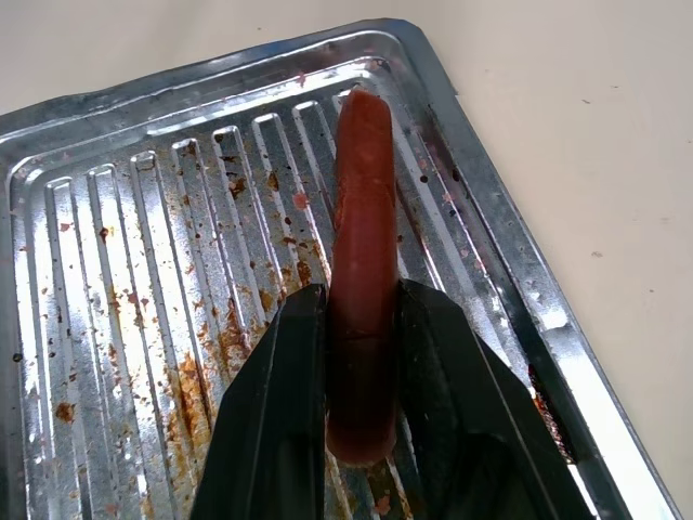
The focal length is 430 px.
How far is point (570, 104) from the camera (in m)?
0.126
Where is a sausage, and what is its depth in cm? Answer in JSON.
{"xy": [362, 352], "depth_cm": 8.5}
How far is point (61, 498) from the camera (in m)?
0.103
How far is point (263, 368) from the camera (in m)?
0.068
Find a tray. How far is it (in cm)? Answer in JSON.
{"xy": [167, 197], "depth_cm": 12.8}
